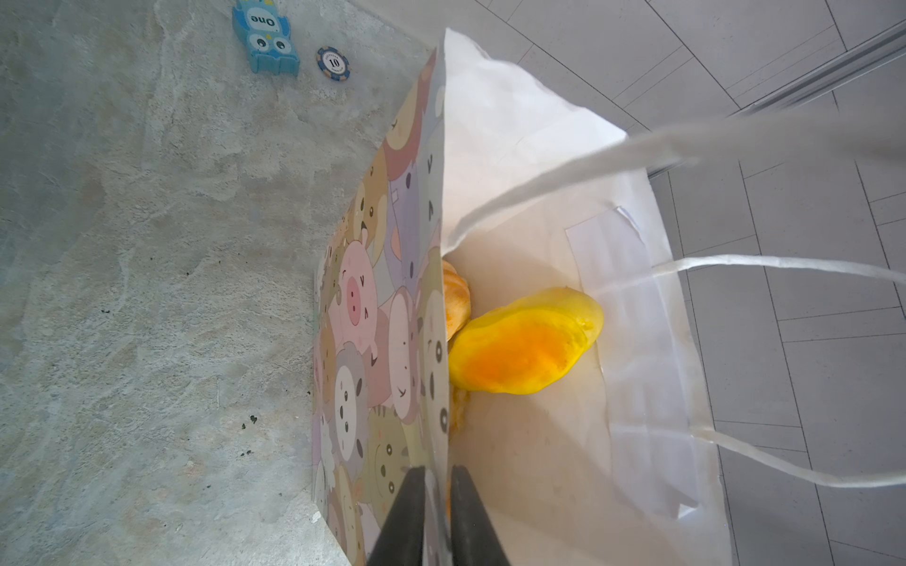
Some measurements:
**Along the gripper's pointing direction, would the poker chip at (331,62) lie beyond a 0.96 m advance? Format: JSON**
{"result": false}

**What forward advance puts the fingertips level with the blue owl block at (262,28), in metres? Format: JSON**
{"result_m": 0.356}

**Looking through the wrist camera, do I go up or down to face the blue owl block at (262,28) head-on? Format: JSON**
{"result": "up"}

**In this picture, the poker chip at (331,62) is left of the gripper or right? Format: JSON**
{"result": "left"}

